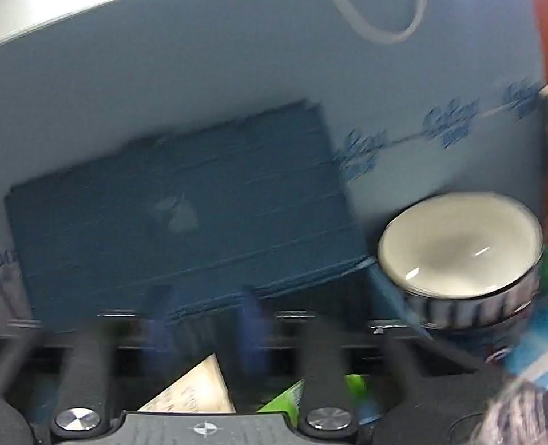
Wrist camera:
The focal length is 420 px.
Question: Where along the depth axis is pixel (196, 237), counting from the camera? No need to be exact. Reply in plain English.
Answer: Its depth is about 23 cm.

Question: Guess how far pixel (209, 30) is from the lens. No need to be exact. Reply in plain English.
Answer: About 23 cm from the camera.

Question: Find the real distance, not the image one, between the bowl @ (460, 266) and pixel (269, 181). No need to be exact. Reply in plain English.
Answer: 13 cm or so.

